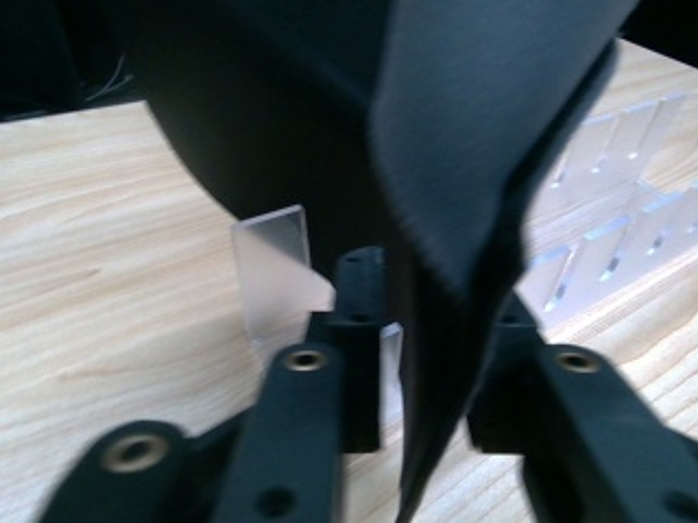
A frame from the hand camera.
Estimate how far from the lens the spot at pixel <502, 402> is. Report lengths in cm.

It's about 8.0 cm away.

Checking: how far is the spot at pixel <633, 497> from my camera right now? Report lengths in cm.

Estimated at 4.8 cm.

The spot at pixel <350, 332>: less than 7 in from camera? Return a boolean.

true

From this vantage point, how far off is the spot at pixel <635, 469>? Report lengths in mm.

52 mm or so.

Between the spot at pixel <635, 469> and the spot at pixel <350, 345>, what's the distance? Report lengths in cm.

My estimate is 4.5 cm.

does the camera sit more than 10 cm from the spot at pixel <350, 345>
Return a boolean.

false

